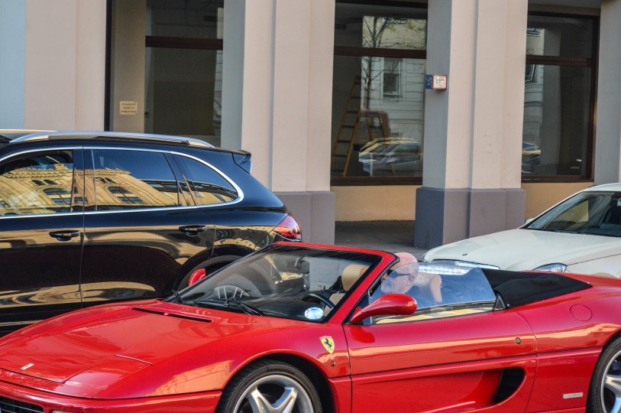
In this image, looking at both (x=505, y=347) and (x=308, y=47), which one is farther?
(x=308, y=47)

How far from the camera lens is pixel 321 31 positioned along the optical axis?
16067mm

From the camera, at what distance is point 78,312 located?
20.8 feet

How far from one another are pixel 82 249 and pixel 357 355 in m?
3.21

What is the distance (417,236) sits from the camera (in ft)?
56.8

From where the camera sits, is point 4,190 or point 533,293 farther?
point 4,190

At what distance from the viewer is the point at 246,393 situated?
204 inches

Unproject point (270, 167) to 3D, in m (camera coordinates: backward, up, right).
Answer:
(-15.67, 0.56, -0.59)

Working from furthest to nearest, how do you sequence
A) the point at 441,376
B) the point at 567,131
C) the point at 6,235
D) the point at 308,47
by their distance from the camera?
the point at 567,131, the point at 308,47, the point at 6,235, the point at 441,376

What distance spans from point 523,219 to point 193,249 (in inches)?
402

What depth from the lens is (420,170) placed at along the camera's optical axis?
2076cm

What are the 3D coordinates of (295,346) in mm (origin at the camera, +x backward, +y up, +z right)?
(-5372, -702, -77)

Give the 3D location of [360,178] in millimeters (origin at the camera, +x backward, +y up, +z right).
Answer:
(-20063, 520, 943)

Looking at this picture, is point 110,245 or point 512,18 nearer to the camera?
point 110,245

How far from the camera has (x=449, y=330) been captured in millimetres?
5919

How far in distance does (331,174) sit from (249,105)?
4559 mm

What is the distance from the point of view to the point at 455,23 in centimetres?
1694

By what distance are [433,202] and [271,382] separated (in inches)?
471

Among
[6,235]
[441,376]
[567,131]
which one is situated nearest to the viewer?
[441,376]

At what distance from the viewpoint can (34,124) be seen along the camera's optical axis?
1444cm

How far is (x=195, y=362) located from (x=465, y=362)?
5.24ft

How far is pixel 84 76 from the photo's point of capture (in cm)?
1477

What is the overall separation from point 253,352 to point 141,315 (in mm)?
1012
